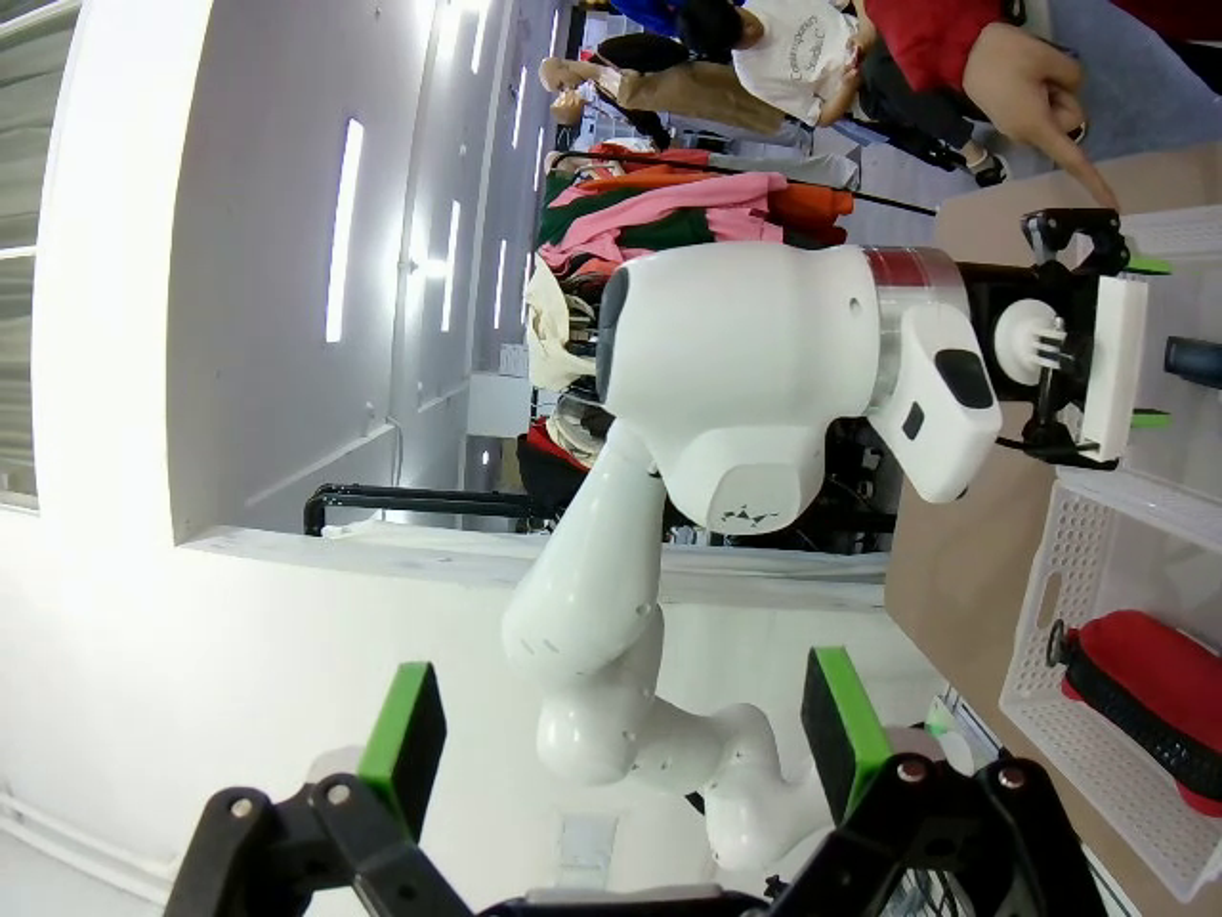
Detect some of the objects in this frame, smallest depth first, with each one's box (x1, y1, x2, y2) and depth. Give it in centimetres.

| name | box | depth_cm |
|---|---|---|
| dark blue object | [1165, 336, 1222, 390] | 35.1 |
| white plastic box | [1121, 206, 1222, 499] | 39.8 |
| white plastic basket | [1001, 472, 1222, 902] | 48.0 |
| pink garment | [538, 172, 787, 273] | 168.0 |
| dark green garment | [537, 174, 716, 250] | 169.7 |
| orange garment | [580, 166, 853, 245] | 174.6 |

